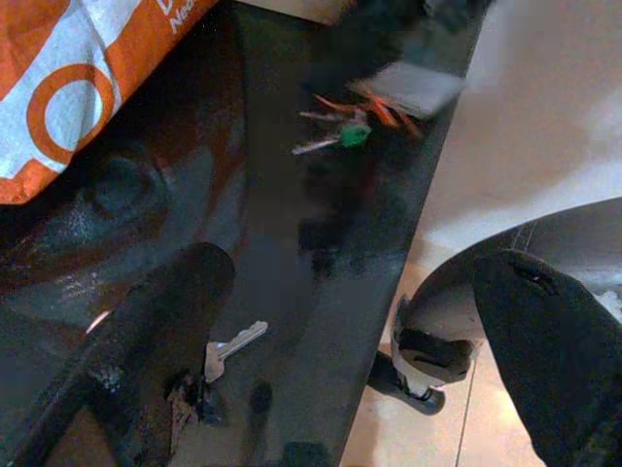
Q: Point (374,68) vs point (59,267), which is nearer the lens?
A: Point (59,267)
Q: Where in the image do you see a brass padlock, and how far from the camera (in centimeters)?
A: Not in frame
Q: From this vantage point, how far off is the silver key at (234,342)?
A: ~19.4 centimetres
Q: the depth at point (134,196)?
A: ~23.3 centimetres
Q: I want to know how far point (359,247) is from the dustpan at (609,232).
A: Not in frame
